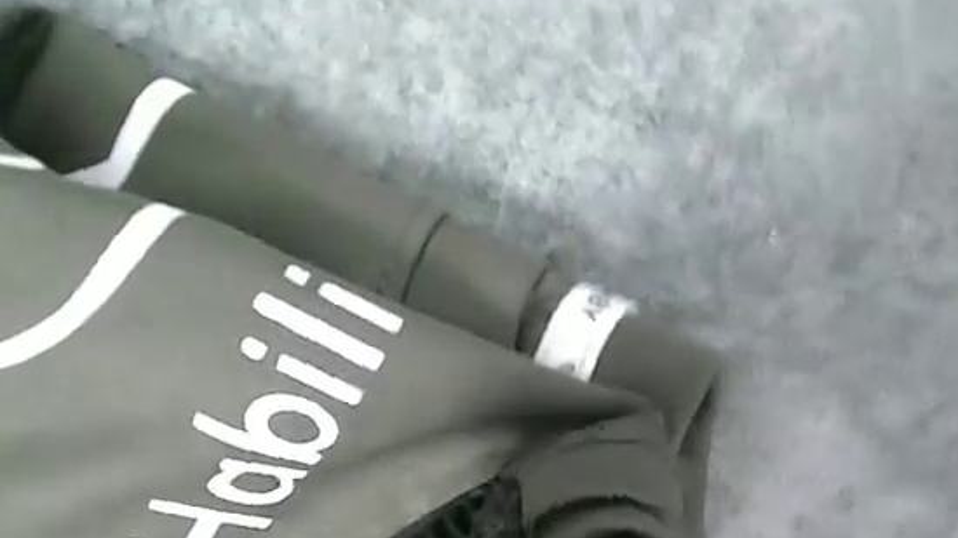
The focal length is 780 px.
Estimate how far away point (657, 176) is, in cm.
14.2
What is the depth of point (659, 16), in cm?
13.5
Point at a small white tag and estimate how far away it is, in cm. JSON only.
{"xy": [584, 326], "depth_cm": 13.2}
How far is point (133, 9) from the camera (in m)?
0.134
